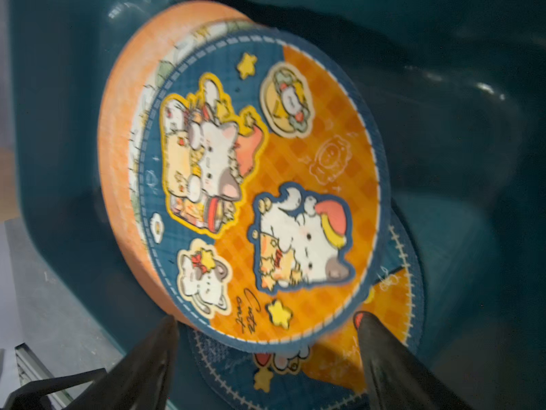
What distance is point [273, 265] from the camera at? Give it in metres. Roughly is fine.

0.13 metres

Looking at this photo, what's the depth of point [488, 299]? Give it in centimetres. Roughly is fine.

13 centimetres

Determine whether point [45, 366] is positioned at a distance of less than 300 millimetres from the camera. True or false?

False

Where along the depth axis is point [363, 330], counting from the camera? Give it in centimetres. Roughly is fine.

9 centimetres

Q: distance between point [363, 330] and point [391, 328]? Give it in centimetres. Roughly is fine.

7 centimetres

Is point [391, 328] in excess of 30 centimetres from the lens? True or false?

False

